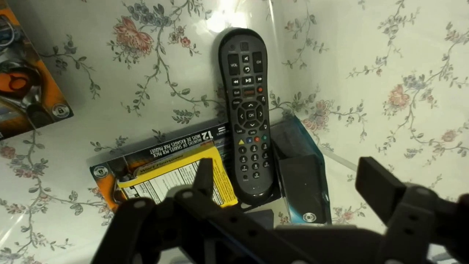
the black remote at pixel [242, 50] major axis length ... 19.6 cm.
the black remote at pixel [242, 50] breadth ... 4.5 cm.
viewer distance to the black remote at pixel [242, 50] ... 27.1 cm.
